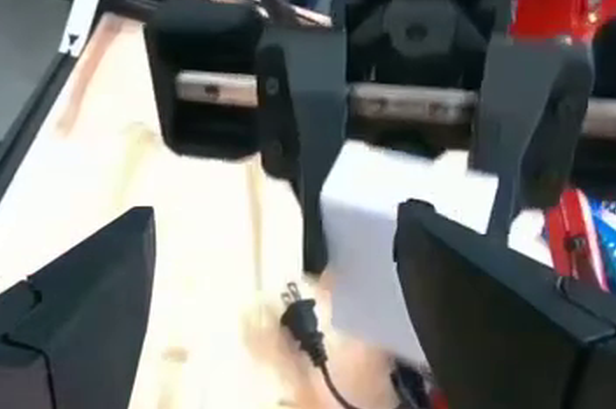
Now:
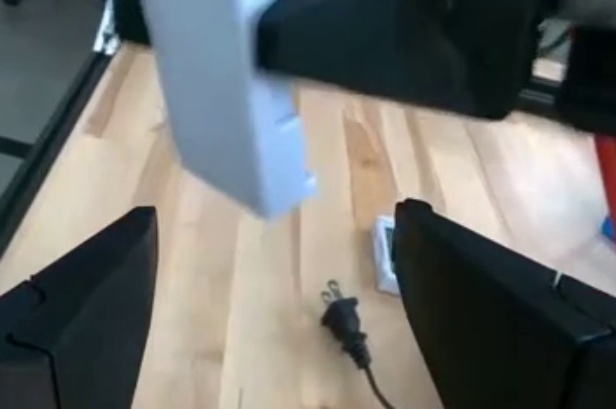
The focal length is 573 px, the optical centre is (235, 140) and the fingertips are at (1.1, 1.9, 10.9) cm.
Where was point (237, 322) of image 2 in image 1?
[200, 322]
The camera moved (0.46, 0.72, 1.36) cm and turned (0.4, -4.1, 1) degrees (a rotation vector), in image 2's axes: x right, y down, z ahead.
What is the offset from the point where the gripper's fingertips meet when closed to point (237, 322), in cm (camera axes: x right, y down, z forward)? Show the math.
Match in image 1: (200, 322)
Lens distortion: small
With the camera's turn undone = (200, 322) rotated by (-0.4, 4.1, -1) degrees = (244, 326)
Disparity in x = 244 - 237 = 7 px, too small to triangulate
Estimated depth ≈ 34.8 cm
Right of the camera = (x - centre x) × depth / focal length = (237 - 235) × 34.8 / 573 = 0.1 cm
Down from the camera = (y - centre y) × depth / focal length = (322 - 140) × 34.8 / 573 = 11.1 cm
From the fingertips = (right, down, depth) - fingertips = (0.1, 11.1, 34.8) - (1.1, 1.9, 10.9) = (-1.0, 9.2, 23.9) cm
Would closing now pinch that exact spot? no
